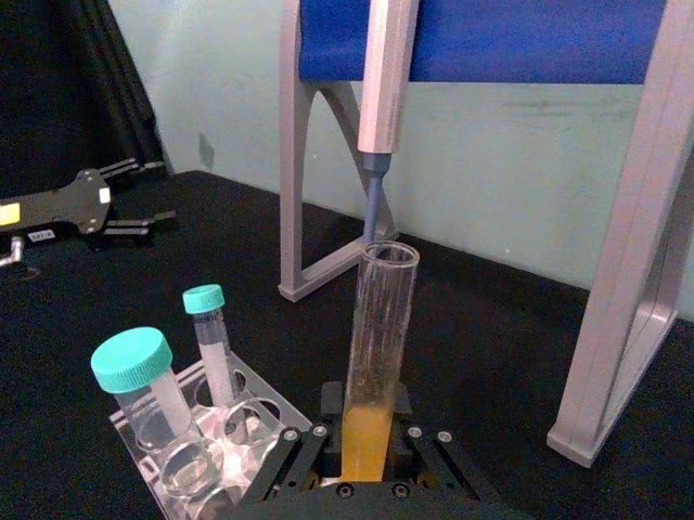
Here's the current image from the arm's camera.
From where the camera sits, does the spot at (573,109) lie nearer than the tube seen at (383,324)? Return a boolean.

false

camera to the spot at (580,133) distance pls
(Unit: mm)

343mm

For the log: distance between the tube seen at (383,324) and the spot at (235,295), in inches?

14.3in

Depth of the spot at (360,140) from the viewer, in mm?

285mm

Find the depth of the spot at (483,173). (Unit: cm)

42.2cm

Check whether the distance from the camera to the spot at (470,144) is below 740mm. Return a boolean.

true

